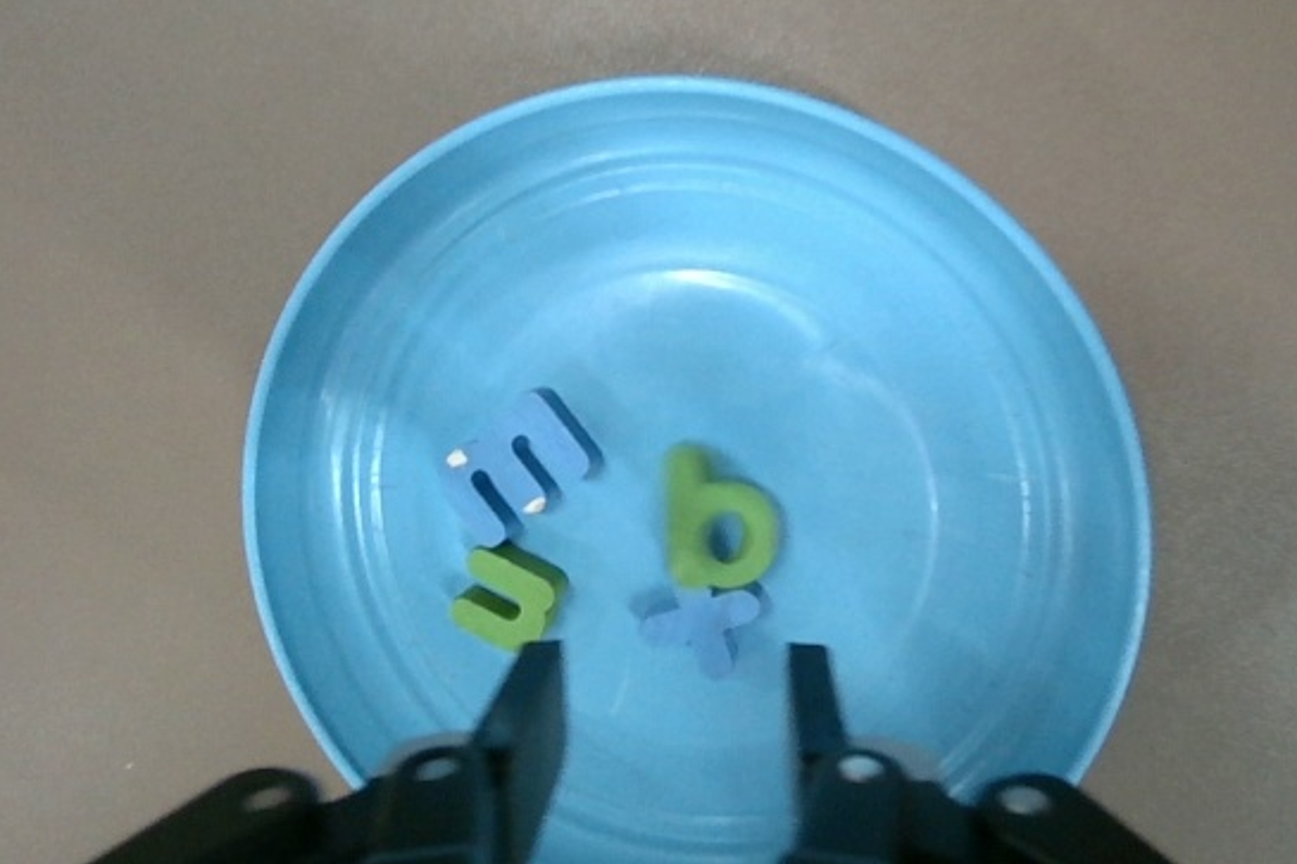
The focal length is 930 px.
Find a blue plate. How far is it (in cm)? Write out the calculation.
Location: (734, 267)
Edges: (288, 683), (1077, 303)
Size in the image = sqrt((1077 - 288)^2 + (683 - 303)^2) = 876 px
Physical size: about 19.5 cm
Depth = focal length * physical size / size in the image = 930 * 19.5 / 876 = 20.7 cm
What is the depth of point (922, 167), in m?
0.179
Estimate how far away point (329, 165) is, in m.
0.222
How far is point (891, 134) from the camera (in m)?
0.179
